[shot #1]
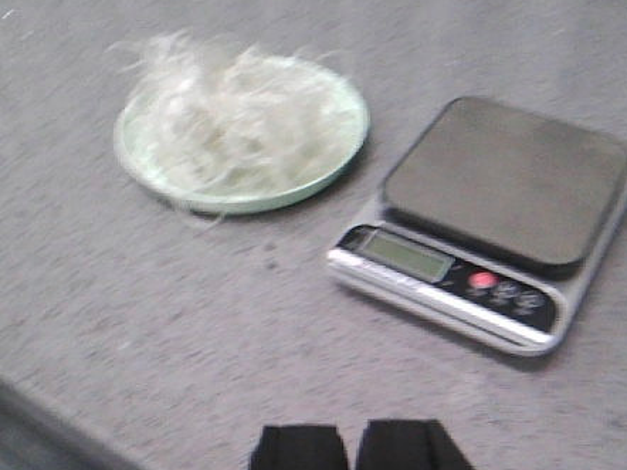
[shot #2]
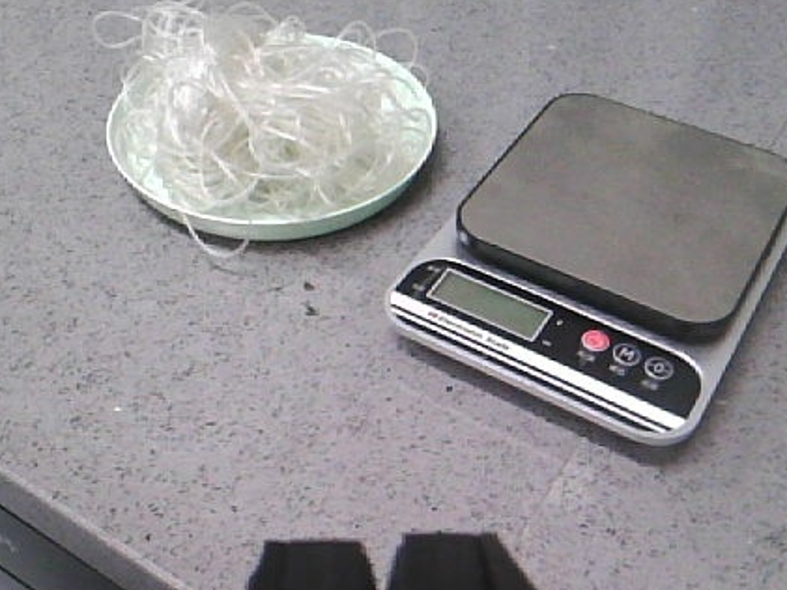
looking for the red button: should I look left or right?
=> right
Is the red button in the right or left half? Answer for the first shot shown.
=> right
